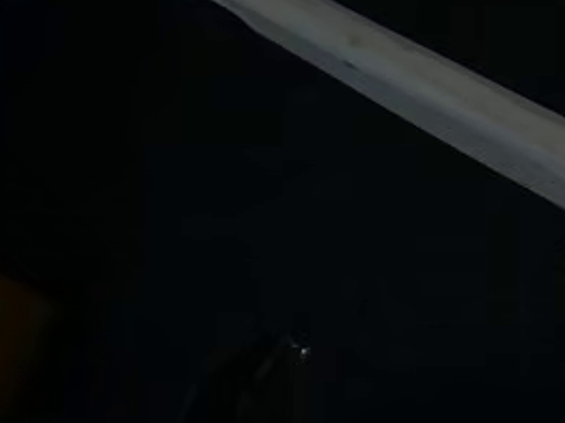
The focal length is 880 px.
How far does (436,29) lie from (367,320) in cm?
23.9

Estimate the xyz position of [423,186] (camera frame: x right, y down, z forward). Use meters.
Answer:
(0.113, -0.020, 0.687)

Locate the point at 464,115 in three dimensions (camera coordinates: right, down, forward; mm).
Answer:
(145, -77, 684)

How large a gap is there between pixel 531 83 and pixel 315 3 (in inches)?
7.42

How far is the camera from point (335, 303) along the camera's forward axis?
0.696 m

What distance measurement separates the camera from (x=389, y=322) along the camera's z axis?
0.683 m

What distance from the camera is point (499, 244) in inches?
26.27

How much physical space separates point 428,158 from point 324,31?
136 millimetres

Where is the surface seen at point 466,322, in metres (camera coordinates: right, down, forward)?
(0.144, 0.086, 0.668)

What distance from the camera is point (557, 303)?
2.139ft

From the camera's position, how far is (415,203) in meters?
0.687

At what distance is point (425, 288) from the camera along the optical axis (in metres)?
0.679

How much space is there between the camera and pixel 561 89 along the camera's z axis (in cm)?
66.3

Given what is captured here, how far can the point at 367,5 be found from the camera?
0.713 metres

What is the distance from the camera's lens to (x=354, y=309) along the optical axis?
0.691 metres
